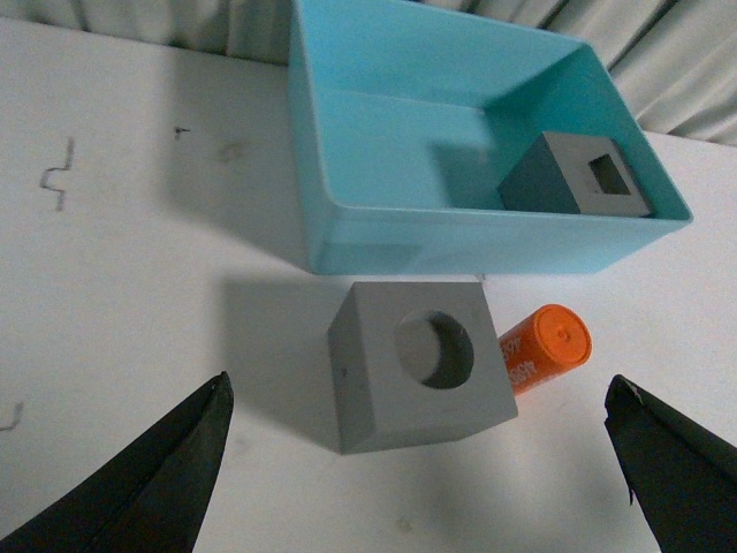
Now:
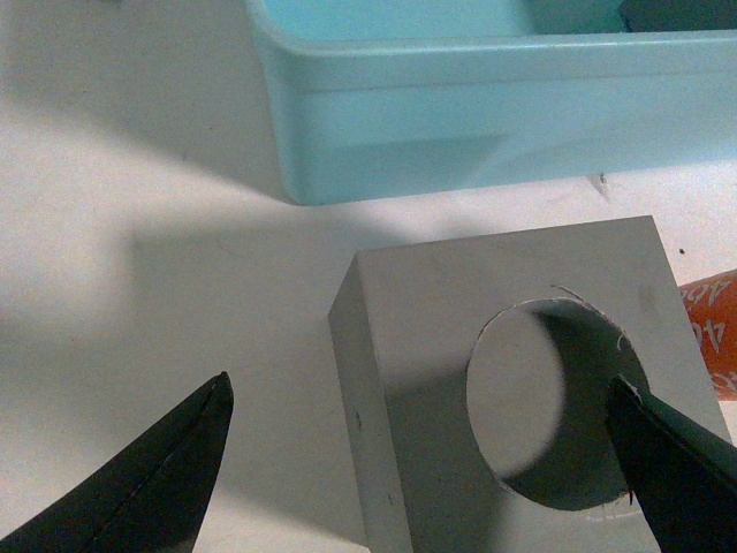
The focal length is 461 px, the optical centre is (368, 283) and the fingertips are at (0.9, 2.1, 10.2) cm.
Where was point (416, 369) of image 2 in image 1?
[377, 329]
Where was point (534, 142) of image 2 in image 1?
[438, 251]
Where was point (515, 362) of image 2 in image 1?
[419, 339]
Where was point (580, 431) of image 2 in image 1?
[446, 368]
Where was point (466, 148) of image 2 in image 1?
[405, 250]
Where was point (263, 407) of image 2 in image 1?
[287, 376]
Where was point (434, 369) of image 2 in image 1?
[384, 331]
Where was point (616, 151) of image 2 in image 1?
[483, 261]
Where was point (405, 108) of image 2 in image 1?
[378, 230]
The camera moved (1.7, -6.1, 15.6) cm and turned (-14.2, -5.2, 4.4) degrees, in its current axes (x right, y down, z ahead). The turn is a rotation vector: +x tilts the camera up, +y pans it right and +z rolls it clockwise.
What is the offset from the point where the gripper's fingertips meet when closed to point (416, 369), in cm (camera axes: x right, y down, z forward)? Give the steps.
Match in image 1: (377, 329)
Lens distortion: small
With the camera's turn undone = (377, 329) rotated by (14.2, 5.2, -4.4) degrees = (419, 212)
Shift in y = 212 - 369 = -157 px
Pixels from centre = 212 - 283 = -71 px
Depth = (focal length * move down - pixels from centre * move ahead) / shift = (461 * (-6.1) - (-71) * 15.6) / (-157) = (-2812.1 - (-1107.6)) / (-157) = -1704.5 / (-157) = 10.9 cm
Right of the camera = (x - centre x) * depth / focal length = (416 - 368) * 10.9 / 461 = 1.1 cm
Down from the camera = (y - centre y) * depth / focal length = (369 - 283) * 10.9 / 461 = 2.0 cm
From the fingertips = (right, down, depth) - fingertips = (1.1, 2.0, 10.9) - (0.9, 2.1, 10.2) = (0.2, -0.1, 0.7) cm
Would closing now pinch that exact spot? maybe
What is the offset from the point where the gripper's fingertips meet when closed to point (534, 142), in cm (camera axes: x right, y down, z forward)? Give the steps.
Match in image 1: (438, 251)
Lens distortion: small
With the camera's turn undone = (438, 251) rotated by (14.2, 5.2, -4.4) degrees = (479, 122)
Shift in x = 479 - 534 = -55 px
Pixels from centre = 479 - 368 = 111 px
Depth = (focal length * move right - pixels from centre * move ahead) / shift = (461 * 1.7 - 111 * 15.6) / (-55) = (783.7 - 1731.6) / (-55) = -947.9 / (-55) = 17.2 cm
Right of the camera = (x - centre x) * depth / focal length = (534 - 368) * 17.2 / 461 = 6.2 cm
Down from the camera = (y - centre y) * depth / focal length = (142 - 283) * 17.2 / 461 = -5.3 cm
From the fingertips = (right, down, depth) - fingertips = (6.2, -5.3, 17.2) - (0.9, 2.1, 10.2) = (5.3, -7.4, 7.0) cm
Would closing now pinch that exact spot? no
